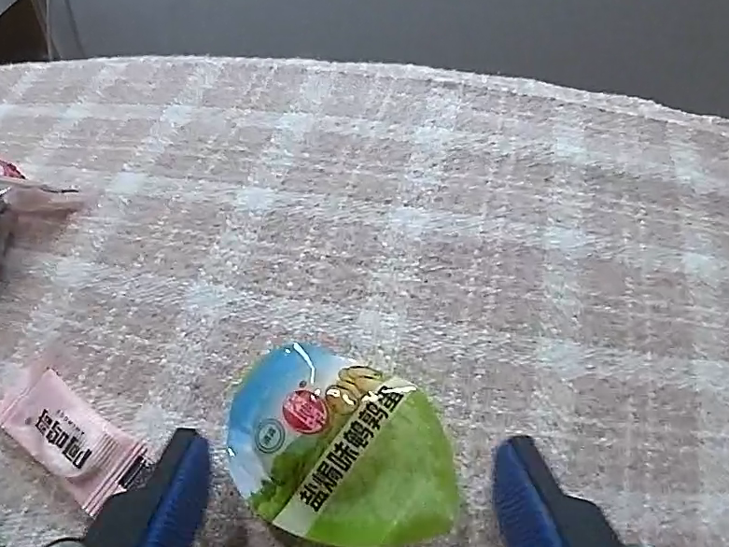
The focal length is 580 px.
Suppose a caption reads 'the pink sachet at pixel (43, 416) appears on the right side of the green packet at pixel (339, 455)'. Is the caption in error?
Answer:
yes
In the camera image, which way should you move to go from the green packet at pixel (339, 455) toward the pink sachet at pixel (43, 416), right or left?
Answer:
left
